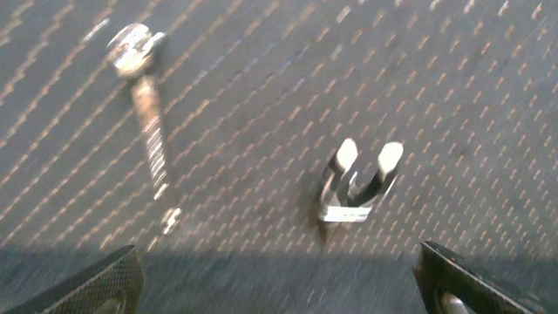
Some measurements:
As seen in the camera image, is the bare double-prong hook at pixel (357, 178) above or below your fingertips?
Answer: Above.
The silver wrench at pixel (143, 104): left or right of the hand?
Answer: Left.
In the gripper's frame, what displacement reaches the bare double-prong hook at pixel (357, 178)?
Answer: Right 7.2 cm, down 6.8 cm and forward 17.3 cm.
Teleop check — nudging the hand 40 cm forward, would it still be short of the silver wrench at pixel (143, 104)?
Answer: No.
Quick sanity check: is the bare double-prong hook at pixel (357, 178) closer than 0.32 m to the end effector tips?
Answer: Yes.
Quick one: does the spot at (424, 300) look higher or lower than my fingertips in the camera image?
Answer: Lower.
